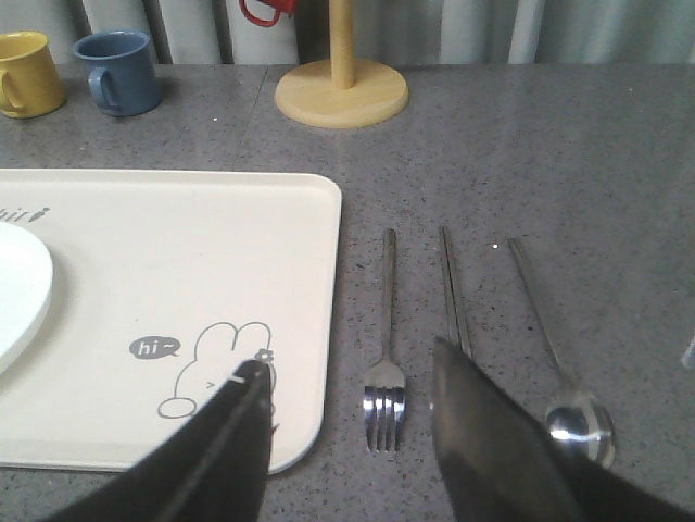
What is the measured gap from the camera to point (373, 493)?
0.900 feet

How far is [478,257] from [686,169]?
234 millimetres

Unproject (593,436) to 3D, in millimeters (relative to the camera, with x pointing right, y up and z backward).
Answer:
(135, -102, -293)

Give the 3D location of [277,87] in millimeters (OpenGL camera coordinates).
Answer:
(-75, 180, -603)

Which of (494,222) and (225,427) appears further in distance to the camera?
(494,222)

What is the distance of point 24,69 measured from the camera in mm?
542

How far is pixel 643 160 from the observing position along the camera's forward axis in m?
0.494

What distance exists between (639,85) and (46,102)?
0.650 metres

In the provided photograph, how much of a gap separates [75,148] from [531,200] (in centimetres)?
43.3

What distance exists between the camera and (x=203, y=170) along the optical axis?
0.497 metres

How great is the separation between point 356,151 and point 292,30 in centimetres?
22.9

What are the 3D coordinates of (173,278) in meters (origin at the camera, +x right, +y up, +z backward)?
(-0.124, -0.022, -0.389)

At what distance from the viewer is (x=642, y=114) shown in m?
0.556

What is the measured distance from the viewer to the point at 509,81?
2.036ft

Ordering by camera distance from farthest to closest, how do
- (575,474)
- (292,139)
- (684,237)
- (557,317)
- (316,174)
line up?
(292,139)
(316,174)
(684,237)
(557,317)
(575,474)

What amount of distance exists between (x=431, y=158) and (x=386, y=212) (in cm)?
9.5

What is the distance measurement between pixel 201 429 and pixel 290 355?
25.5 centimetres

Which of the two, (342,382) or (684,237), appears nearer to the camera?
(342,382)

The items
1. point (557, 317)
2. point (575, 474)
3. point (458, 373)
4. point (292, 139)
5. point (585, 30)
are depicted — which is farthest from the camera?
point (585, 30)

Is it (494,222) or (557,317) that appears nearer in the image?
(557,317)

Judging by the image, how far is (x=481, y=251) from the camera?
0.407 m

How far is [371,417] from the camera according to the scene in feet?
0.987

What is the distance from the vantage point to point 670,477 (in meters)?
0.277
